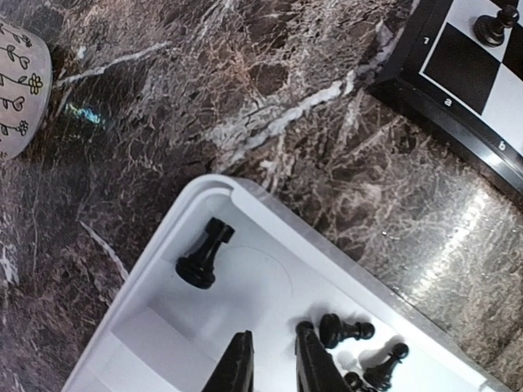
Question: To aim straight at the board located at <465, 87>, how far up or down in the gripper's frame should the gripper travel?
Answer: up 8.4cm

Question: In the gripper frame, how far must I translate up or down so I'm aligned with the speckled mug?
Answer: up 10.4cm

Question: Camera view: the speckled mug left or right of the gripper?
Answer: left

Question: left or right for the board located at <465, 87>
Answer: right

Question: If the gripper moves 2.9cm in the direction it points, is it still short of the board located at <465, 87>, or not?
Answer: yes

